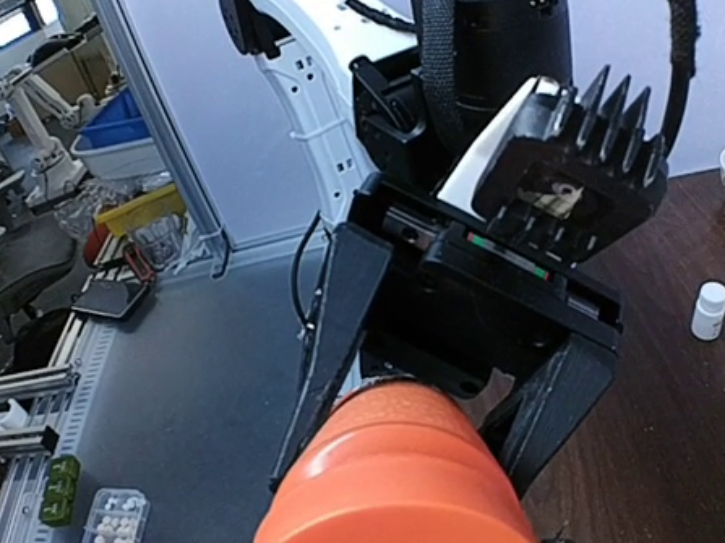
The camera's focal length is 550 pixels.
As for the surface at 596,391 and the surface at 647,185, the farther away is the surface at 596,391.
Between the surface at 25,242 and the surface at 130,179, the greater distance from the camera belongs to the surface at 25,242.
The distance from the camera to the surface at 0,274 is 1722 mm.
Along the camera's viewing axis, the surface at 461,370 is 198 mm out.
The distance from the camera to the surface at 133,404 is 655 mm.
